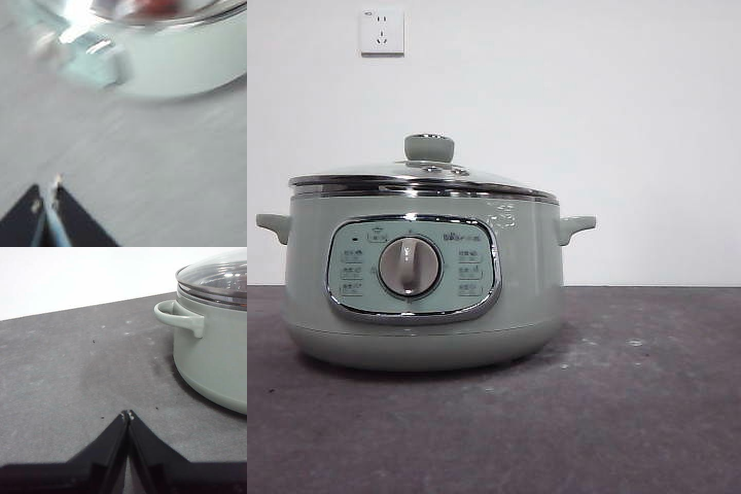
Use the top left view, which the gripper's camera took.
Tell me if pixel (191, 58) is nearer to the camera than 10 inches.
Nope

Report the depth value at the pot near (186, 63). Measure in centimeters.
I'd estimate 41.6 centimeters.

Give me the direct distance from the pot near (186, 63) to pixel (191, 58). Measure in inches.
Close to 0.3 inches.

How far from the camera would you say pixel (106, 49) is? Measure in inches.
The camera is 15.8 inches from pixel (106, 49).

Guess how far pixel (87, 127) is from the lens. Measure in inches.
Its depth is about 19.7 inches.

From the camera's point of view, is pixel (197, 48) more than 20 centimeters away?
Yep

